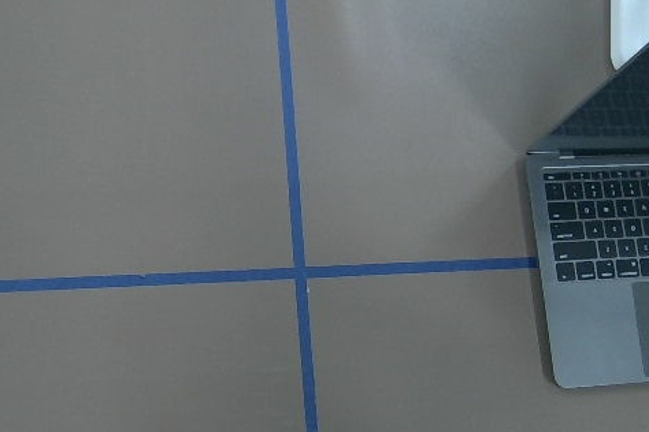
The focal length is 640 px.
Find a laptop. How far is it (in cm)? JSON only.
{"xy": [616, 174], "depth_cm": 58.7}
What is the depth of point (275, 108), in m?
0.565
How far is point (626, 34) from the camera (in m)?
0.611
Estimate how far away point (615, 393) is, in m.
0.564
